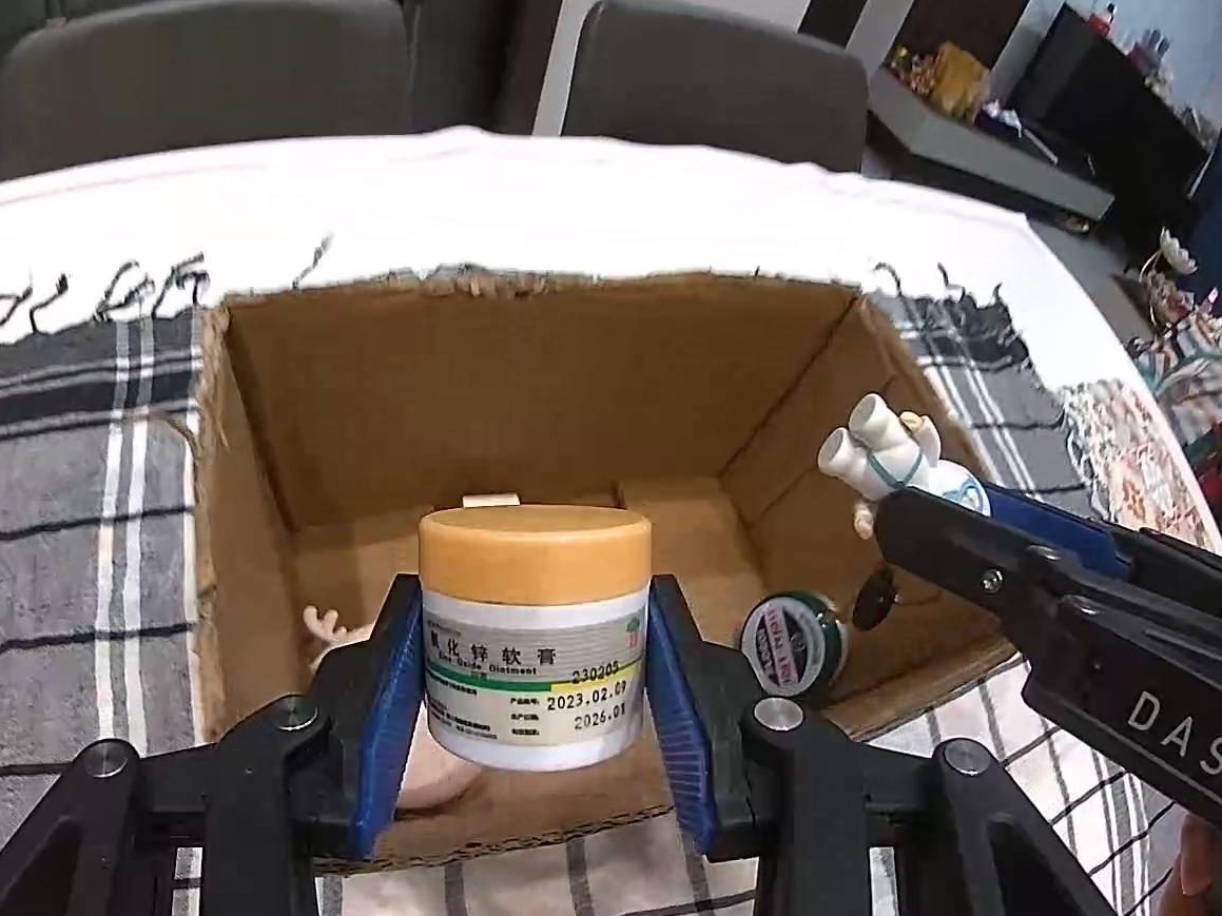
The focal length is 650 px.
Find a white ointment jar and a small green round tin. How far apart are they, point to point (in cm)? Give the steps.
White ointment jar: at (537, 631), depth ≈ 9.0 cm
Small green round tin: at (793, 639), depth ≈ 24.4 cm
Gap across the image ≈ 12.1 cm
Depth gap = 24.4 − 9.0 = 15.4 cm
Straight-line distance = √(gap across the image² + depth gap²) = √(12.1² + 15.4²) = 19.6 cm
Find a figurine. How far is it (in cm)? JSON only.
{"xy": [888, 450], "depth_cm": 13.8}
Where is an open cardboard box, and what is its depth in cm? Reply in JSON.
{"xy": [541, 367], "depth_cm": 22.3}
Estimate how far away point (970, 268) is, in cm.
56.7
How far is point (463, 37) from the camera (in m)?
1.362
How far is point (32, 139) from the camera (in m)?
0.381
